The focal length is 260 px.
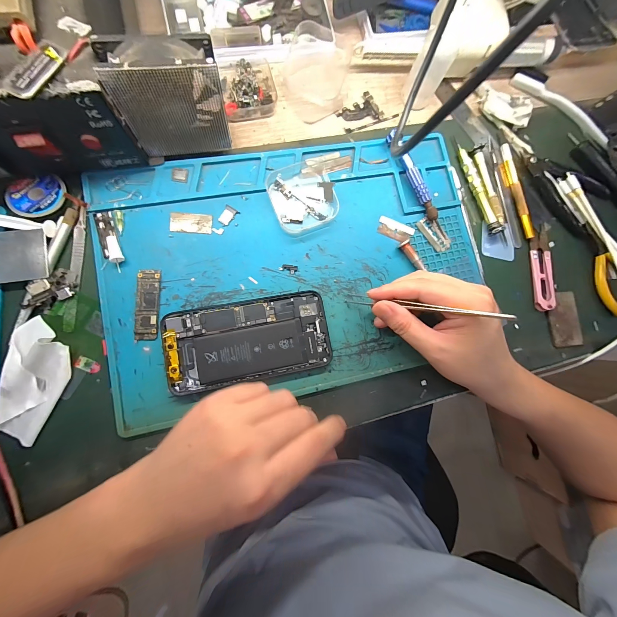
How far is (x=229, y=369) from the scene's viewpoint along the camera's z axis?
0.237 m

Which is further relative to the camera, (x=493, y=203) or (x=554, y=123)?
(x=554, y=123)

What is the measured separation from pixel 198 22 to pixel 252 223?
0.745ft

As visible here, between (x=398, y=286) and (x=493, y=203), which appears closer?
(x=398, y=286)

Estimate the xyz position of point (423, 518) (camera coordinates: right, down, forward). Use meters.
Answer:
(0.164, 0.299, 0.370)

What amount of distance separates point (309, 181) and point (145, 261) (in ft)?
0.586

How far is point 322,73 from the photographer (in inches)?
11.35

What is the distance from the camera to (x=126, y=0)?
267 millimetres

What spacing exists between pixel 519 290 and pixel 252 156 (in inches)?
12.84

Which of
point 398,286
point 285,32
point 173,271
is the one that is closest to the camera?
point 398,286

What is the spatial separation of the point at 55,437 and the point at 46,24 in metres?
0.305

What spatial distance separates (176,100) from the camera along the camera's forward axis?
0.207 m

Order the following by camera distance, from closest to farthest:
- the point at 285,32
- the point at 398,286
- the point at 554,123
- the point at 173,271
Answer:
1. the point at 398,286
2. the point at 173,271
3. the point at 285,32
4. the point at 554,123

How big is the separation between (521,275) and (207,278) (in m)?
0.342

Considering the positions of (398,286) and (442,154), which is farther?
(442,154)

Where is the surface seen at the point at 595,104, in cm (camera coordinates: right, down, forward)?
(36.8, -26.2, 33.4)

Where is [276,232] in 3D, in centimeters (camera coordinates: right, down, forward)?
(-3.2, -7.7, 26.4)

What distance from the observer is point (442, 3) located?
280 millimetres

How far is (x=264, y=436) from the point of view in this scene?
0.158 m

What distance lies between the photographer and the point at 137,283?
238 millimetres

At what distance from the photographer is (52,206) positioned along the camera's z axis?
0.753ft

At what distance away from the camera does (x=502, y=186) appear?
0.998 ft

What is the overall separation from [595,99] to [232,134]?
0.465 meters
